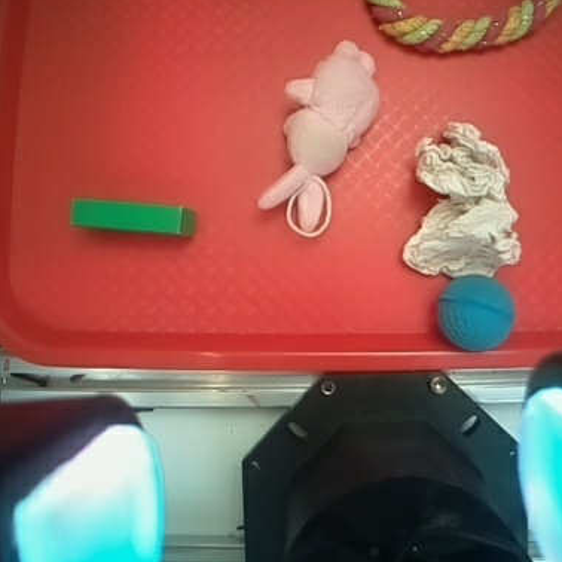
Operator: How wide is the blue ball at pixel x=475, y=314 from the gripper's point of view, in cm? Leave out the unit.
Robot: 4.2
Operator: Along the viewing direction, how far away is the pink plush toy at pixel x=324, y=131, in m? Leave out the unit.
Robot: 0.262
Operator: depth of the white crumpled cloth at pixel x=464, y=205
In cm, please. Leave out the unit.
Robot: 27.4
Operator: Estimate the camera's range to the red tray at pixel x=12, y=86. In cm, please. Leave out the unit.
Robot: 28.3
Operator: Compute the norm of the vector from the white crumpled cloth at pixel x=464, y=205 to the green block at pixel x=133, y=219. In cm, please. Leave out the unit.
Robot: 18.0
